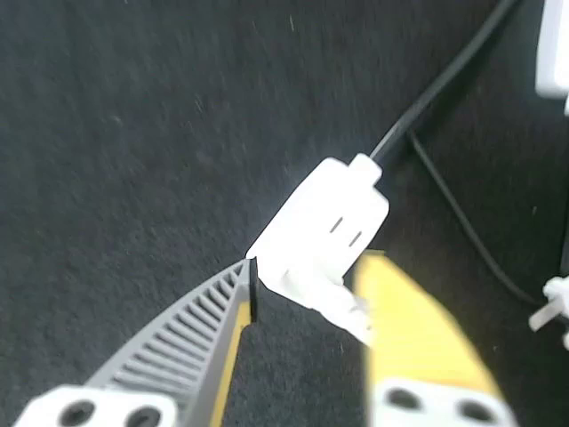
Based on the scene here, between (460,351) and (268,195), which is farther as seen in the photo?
(268,195)

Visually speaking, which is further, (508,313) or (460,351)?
(508,313)

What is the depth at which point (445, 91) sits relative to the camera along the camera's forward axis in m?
0.154

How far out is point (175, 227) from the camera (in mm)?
167

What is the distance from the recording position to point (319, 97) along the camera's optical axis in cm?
15.9

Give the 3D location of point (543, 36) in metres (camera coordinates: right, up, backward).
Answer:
(0.098, 0.062, -0.146)

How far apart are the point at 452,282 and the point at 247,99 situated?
0.352 ft

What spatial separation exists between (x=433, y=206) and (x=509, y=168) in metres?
0.031

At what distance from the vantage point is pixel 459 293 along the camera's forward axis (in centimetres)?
15.7

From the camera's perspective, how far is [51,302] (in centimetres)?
17.6

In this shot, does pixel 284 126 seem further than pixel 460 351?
Yes

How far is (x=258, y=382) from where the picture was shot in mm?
167

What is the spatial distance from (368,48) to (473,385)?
0.124 m

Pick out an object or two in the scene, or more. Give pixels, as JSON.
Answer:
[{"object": "outlet socket", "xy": [325, 231]}]

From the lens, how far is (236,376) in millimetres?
168

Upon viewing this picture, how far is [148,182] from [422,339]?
0.122 metres

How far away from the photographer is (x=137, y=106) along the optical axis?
0.547ft

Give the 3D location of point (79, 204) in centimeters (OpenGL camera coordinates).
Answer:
(-8.2, 0.2, -17.1)
